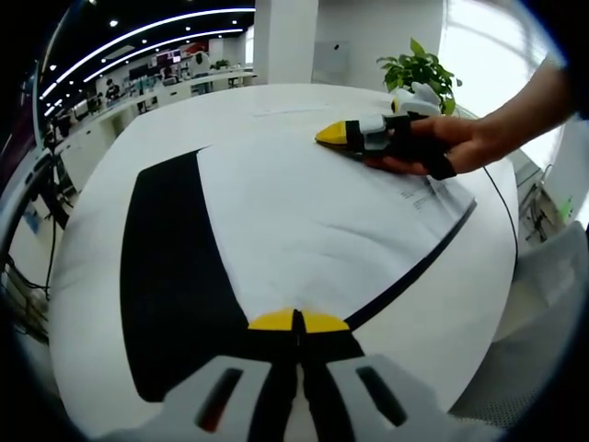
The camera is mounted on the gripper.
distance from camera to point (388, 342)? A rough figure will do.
11 centimetres.
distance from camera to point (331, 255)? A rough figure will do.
15 centimetres.
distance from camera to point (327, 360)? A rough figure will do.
6 centimetres.
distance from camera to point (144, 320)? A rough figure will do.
10 centimetres.
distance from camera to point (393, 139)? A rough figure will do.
20 centimetres.
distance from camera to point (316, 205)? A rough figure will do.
19 centimetres.
